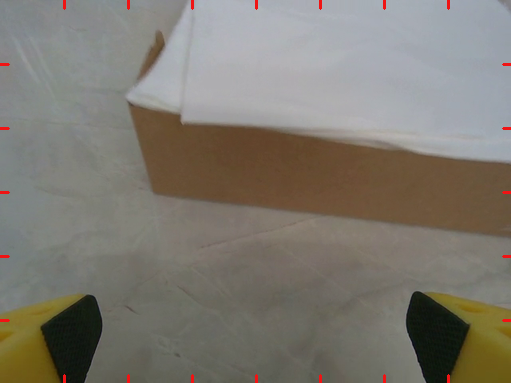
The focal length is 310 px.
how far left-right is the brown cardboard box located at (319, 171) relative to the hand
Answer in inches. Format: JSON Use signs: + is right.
{"right_in": 1.2}
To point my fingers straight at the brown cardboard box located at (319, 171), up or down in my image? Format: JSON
{"result": "up"}
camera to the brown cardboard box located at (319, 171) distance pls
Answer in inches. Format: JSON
{"result_in": 5.4}
